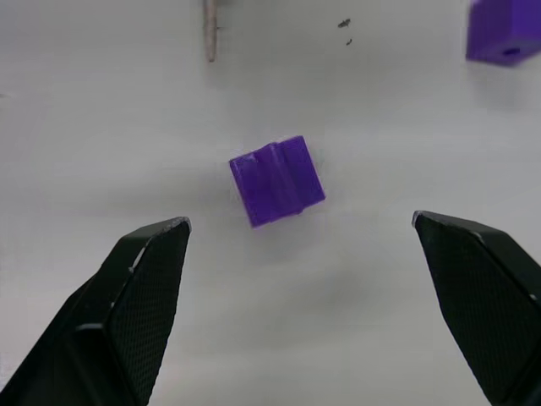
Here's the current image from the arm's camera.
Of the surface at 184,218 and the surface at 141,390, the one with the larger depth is the surface at 184,218.
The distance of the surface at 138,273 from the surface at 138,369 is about 1.9 centimetres.
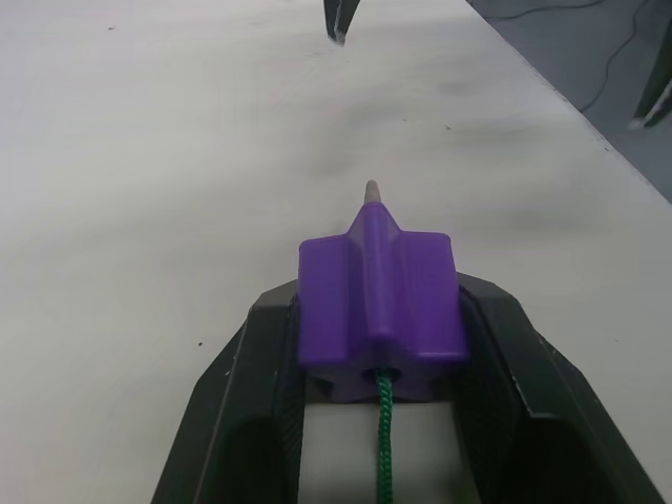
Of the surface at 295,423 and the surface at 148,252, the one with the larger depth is the surface at 148,252.
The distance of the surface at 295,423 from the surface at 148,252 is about 7.5 centimetres.
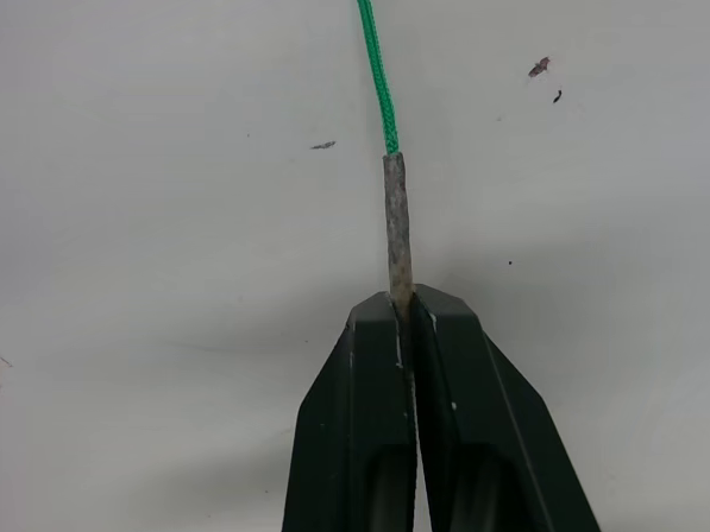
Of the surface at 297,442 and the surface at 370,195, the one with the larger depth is the surface at 370,195.
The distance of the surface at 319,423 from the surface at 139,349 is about 6.8 centimetres.
